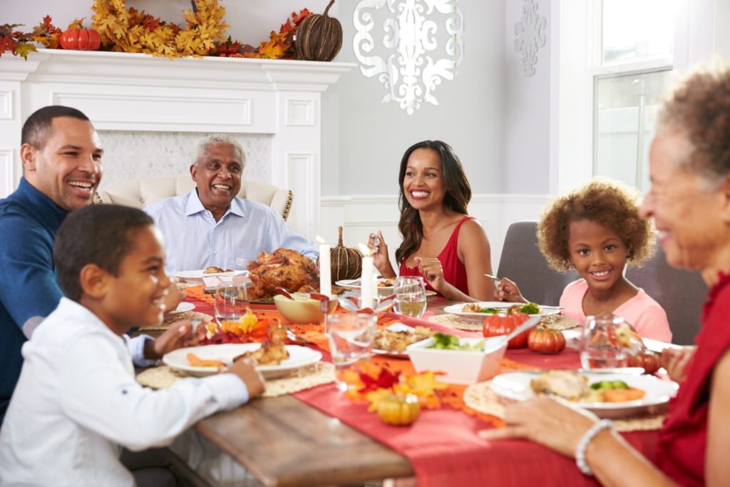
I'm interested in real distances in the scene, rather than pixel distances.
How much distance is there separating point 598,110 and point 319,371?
4.56m

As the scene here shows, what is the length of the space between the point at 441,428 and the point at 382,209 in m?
4.79

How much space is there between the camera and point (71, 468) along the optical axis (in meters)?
1.47

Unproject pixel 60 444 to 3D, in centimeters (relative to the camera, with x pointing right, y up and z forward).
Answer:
(-52, -35, 146)

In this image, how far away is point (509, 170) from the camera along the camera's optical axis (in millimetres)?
6348

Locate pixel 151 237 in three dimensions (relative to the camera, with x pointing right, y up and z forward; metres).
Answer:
(-0.39, 0.01, 1.55)

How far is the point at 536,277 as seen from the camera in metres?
3.48

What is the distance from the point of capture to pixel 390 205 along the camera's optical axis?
20.0ft

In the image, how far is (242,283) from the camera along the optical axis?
225cm

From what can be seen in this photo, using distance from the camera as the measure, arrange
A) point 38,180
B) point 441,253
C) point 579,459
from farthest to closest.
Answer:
point 441,253 > point 38,180 > point 579,459

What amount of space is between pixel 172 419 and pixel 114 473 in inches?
10.0

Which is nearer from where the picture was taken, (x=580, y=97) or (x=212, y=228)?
(x=212, y=228)

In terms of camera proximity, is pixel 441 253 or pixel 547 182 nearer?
pixel 441 253

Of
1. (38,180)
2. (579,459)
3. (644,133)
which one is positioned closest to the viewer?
(579,459)

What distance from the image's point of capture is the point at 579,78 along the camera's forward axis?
5719mm

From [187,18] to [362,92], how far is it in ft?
4.50

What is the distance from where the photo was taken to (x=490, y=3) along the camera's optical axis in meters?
6.26

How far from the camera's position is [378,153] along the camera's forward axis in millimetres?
6047

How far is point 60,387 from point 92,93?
13.1ft

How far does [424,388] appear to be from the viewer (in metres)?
1.44

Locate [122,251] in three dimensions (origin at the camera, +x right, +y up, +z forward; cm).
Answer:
(-43, -1, 152)

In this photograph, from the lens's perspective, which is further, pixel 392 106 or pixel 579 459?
pixel 392 106

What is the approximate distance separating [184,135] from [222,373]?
162 inches
